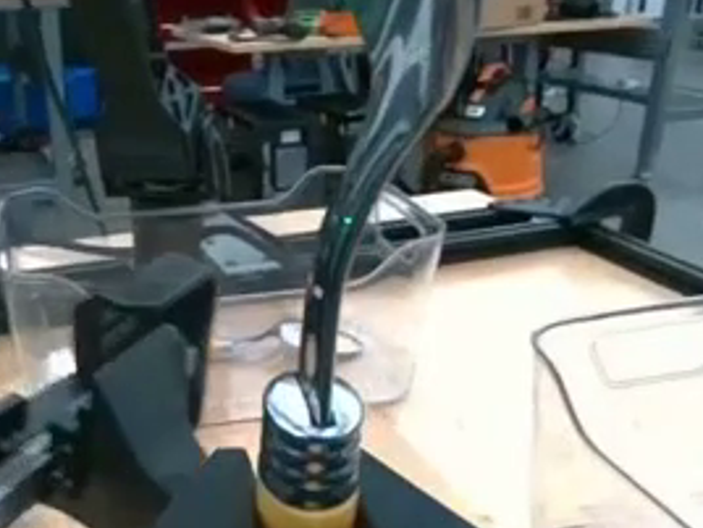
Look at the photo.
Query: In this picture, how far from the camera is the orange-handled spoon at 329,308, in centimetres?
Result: 8.3 cm
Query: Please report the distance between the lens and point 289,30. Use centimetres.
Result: 326.9 cm
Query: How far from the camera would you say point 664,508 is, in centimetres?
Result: 40.9 cm
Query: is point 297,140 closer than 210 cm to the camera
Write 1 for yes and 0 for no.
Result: 0
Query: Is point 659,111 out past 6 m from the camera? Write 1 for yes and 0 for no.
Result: 0
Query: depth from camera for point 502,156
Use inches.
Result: 125.2 in
